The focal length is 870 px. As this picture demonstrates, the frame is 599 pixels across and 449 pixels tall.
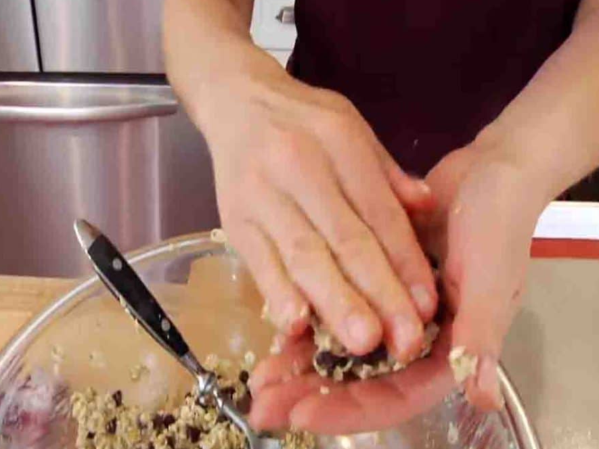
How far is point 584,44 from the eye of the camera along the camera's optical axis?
631mm

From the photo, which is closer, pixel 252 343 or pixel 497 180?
pixel 497 180

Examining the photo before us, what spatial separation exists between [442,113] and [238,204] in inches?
17.3

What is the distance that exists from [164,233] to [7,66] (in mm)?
375

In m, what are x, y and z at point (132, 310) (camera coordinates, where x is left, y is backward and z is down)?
(0.13, -0.65, 0.06)

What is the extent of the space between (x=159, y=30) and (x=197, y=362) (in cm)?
72

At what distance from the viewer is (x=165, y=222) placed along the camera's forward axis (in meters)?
1.47

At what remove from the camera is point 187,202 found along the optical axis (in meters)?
1.45

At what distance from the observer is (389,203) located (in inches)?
19.6

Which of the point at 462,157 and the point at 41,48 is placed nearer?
the point at 462,157

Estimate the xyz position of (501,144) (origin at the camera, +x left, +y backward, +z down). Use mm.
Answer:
(-128, -551, -51)

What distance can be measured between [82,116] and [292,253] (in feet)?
3.02

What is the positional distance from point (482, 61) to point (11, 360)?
513 millimetres

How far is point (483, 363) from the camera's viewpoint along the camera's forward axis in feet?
1.50

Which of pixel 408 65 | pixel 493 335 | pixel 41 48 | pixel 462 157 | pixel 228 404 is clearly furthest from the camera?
pixel 41 48

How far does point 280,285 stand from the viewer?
0.47 meters

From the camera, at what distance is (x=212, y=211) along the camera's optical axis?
146 centimetres

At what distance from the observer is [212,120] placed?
1.83 feet

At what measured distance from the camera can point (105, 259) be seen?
64 centimetres

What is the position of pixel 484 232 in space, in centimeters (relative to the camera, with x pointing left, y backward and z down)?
(-10, -49, 0)

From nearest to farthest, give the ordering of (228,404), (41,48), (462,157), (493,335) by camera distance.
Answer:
(493,335), (462,157), (228,404), (41,48)

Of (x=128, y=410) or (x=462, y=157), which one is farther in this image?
(x=128, y=410)

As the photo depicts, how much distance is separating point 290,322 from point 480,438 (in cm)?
24
